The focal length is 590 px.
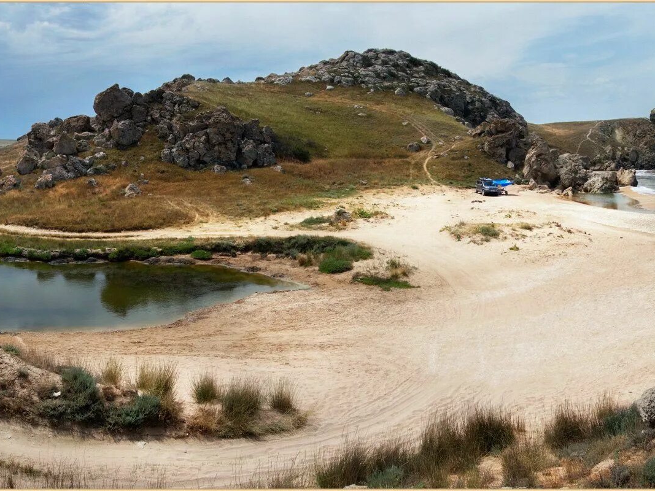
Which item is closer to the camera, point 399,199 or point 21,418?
point 21,418

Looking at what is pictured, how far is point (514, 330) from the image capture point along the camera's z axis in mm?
18941

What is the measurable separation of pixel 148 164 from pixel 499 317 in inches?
1651

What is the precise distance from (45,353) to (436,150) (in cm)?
5849

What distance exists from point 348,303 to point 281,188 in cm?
3063

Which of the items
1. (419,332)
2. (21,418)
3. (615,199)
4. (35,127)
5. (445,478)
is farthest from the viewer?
(35,127)

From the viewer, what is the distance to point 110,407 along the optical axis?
12236mm

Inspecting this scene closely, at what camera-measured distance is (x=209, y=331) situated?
2013 centimetres

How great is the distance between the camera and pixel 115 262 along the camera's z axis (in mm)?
32664

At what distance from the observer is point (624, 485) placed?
740 centimetres

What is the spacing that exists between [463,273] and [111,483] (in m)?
18.8

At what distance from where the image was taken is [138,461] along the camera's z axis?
36.1 ft

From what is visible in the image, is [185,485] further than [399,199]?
No

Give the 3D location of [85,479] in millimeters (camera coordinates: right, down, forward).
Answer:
(-3929, 3860, 10289)

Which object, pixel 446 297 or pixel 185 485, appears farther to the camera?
pixel 446 297

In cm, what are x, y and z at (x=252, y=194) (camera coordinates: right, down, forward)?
(-590, -417, 4909)

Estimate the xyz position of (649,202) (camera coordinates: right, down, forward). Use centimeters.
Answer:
(2950, -397, 5101)

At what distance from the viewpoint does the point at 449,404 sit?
13.7 meters

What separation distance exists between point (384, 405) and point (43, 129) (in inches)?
2415

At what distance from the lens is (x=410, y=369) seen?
16.1m

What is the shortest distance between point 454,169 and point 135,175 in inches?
1216

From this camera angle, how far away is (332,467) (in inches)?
383

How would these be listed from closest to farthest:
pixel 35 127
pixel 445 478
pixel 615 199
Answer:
pixel 445 478
pixel 615 199
pixel 35 127
